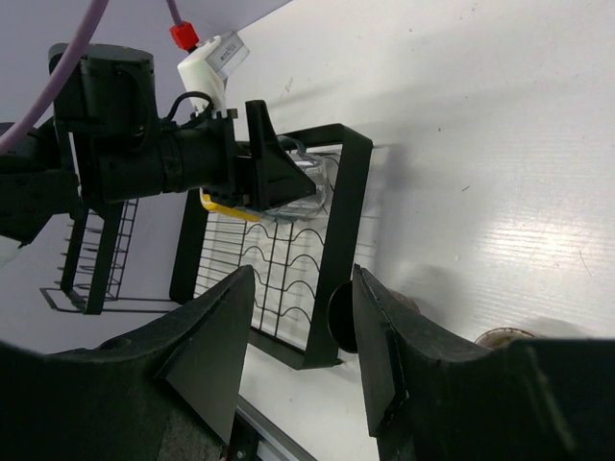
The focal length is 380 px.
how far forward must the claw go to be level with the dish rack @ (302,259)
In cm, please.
22.7 centimeters
